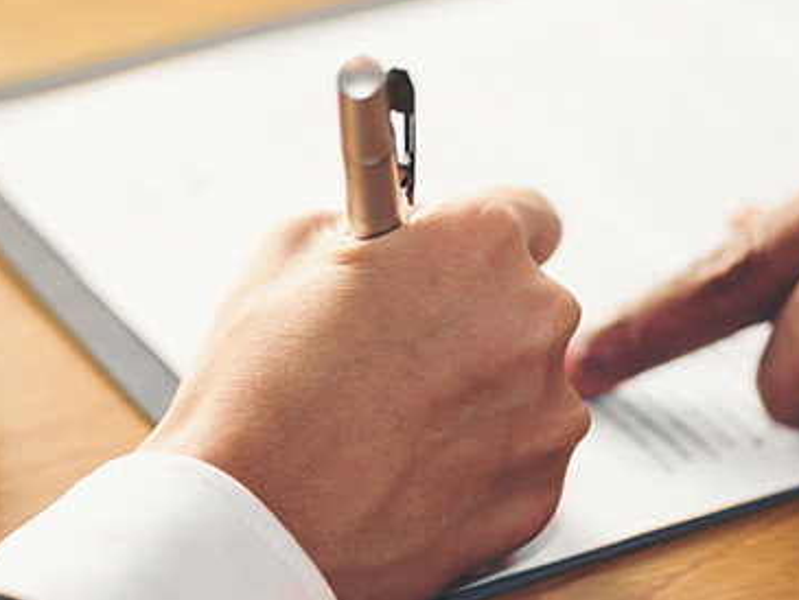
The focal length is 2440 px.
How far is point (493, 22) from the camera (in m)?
0.72
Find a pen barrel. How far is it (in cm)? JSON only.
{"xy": [368, 150], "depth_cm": 52.2}
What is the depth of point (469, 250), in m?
0.55
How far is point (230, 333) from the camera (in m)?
0.54
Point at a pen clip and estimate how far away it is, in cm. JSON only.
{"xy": [406, 119], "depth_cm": 54.1}
